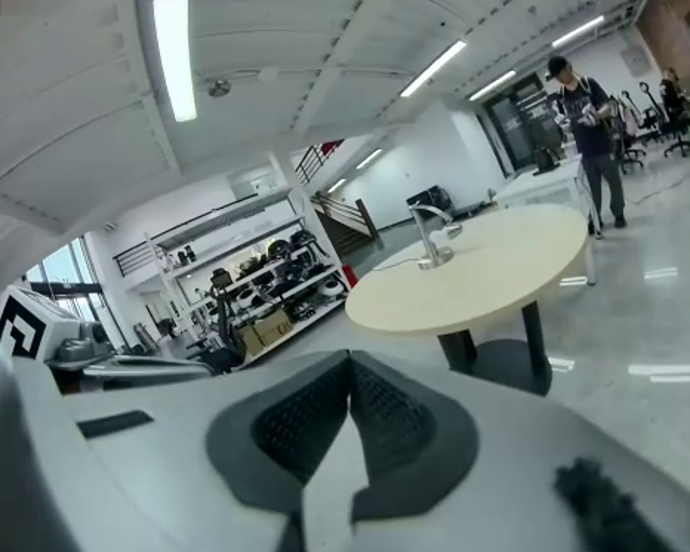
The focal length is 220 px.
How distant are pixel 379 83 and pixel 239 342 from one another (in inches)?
163.19

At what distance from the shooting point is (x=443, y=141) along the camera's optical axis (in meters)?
4.35

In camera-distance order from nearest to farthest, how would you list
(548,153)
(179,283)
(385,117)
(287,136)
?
(548,153) < (179,283) < (287,136) < (385,117)

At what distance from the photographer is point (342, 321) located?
2.78 meters

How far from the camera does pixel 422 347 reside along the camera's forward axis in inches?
63.13

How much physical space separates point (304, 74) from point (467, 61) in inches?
131.39

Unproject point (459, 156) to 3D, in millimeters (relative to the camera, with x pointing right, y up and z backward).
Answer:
(2658, 2707, -4275)

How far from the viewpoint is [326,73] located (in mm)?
1979

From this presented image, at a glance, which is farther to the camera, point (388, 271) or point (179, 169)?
point (179, 169)

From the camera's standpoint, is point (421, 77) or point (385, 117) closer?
point (421, 77)

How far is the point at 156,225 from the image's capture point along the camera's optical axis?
6.49 metres

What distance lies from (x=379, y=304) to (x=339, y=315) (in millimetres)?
2252

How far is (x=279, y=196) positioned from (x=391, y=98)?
116.87 inches

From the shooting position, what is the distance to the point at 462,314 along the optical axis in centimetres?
47.0

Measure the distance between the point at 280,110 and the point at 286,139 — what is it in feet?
2.29

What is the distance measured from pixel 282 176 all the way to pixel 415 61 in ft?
9.32

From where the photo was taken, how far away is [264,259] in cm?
271.0

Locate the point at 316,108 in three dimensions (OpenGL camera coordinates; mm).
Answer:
(-427, 2302, -2551)

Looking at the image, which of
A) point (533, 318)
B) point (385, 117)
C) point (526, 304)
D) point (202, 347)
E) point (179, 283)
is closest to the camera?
point (526, 304)

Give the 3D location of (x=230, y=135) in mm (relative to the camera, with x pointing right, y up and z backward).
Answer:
(-1637, 1907, -2535)

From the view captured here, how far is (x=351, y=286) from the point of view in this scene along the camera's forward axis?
318.6cm

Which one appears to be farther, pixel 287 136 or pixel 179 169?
pixel 287 136

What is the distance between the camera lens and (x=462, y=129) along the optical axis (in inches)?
158.51
